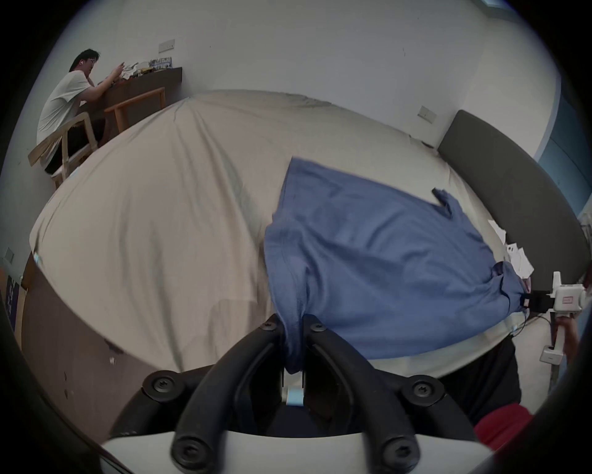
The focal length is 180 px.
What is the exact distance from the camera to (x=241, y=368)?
0.175 ft

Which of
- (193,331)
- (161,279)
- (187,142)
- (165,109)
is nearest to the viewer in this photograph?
(193,331)

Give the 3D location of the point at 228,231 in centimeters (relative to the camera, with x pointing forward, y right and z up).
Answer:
(21.7, -8.9, 0.8)

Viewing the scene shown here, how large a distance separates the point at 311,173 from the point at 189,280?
0.276m

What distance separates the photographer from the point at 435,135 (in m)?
1.045

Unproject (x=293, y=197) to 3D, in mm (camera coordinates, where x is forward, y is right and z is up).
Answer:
(275, -4, 64)

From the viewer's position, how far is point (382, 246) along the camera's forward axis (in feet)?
0.782

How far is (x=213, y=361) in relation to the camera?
0.419ft

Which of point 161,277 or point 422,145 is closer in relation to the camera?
point 161,277

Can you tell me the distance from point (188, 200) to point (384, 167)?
514 millimetres

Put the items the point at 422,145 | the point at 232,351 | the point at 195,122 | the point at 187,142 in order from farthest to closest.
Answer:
the point at 422,145, the point at 195,122, the point at 187,142, the point at 232,351

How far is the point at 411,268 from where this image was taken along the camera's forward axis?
223 millimetres

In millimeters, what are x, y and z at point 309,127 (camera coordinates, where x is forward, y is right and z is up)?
(542, 47, 391)

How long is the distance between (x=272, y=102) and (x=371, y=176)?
0.705 m

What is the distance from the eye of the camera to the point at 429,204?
37.2 cm

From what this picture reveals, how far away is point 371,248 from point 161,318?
271 mm

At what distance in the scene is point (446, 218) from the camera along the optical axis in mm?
356

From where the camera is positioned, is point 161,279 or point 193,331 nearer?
point 193,331

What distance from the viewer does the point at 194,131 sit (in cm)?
39.5

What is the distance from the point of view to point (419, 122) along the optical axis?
1.005 meters

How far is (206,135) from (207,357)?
49.2 cm

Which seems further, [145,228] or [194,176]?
[194,176]

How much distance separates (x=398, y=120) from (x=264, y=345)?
5.306 feet
